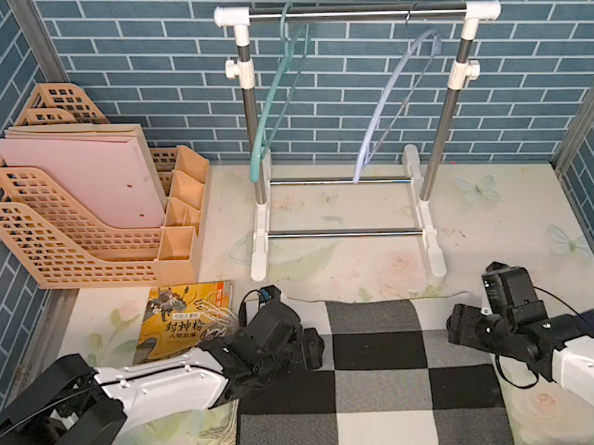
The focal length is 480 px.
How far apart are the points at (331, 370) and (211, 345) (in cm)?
29.1
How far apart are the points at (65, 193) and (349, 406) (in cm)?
64.2
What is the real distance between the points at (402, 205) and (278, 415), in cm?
56.8
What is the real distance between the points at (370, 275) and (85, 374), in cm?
65.9
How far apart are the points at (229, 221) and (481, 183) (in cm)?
63.3
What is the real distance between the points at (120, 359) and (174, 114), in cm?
56.1
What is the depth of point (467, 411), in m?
0.834
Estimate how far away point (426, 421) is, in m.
0.820
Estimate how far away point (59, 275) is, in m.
0.969
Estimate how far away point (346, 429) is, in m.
0.814
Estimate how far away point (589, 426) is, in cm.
83.6
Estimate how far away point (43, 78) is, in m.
1.028
